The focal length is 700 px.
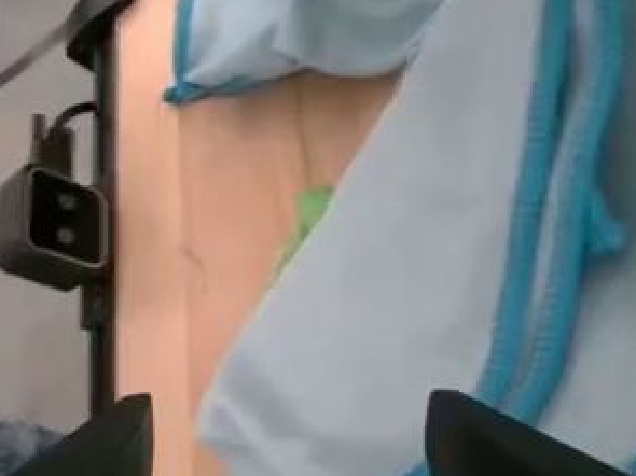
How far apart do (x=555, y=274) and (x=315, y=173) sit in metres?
0.128

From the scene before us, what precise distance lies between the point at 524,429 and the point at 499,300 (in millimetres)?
83

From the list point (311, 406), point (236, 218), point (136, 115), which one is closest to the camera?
point (311, 406)

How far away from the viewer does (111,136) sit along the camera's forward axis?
36.7 cm

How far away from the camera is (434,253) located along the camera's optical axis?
0.627 feet

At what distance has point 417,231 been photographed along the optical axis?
0.197 meters

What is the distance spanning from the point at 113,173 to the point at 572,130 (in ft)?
0.806

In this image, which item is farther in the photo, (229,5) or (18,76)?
(18,76)

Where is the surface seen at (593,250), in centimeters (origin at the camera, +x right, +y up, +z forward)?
(6.1, -0.4, 16.8)

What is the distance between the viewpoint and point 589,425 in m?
0.160

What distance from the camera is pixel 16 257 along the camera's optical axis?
0.291 metres

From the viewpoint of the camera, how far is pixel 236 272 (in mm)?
284

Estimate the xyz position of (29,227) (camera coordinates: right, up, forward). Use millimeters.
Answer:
(-127, 5, 293)

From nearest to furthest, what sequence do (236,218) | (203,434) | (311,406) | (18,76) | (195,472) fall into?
1. (311,406)
2. (203,434)
3. (195,472)
4. (236,218)
5. (18,76)

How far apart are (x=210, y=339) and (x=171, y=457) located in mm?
51

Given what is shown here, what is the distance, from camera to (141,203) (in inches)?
13.12

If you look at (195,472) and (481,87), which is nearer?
(481,87)

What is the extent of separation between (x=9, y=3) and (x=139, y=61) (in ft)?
8.091

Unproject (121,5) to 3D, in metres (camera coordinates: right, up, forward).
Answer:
(-0.112, 0.131, 0.395)

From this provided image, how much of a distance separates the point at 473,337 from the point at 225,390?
0.251ft

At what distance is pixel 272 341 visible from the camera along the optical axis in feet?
0.676

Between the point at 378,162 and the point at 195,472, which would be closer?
the point at 378,162

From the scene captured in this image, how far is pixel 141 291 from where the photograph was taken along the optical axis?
0.313 meters
